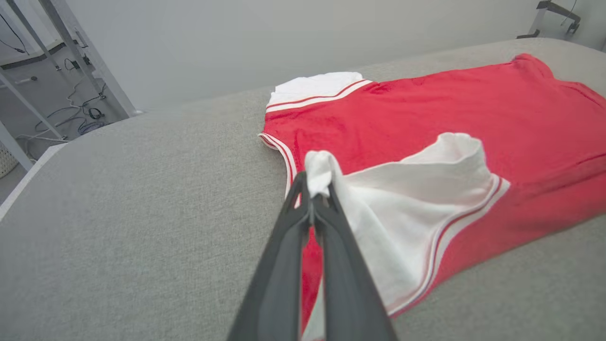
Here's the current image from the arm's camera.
How far is the point at (508, 66) from where the picture was taken? Tell me briefly. -> I'd estimate 36.7 cm.
Based on this photo, what's the distance between the point at (536, 63) and the point at (215, 47)? Tell me briefly. -> Best guess: 64.1 cm.
which one closer to camera, the point at (512, 232) or the point at (488, 151)? Tell me briefly. -> Going with the point at (512, 232).
What's the depth of the point at (428, 139) in this frame? Tell me briefly. -> It's 25.7 cm away.
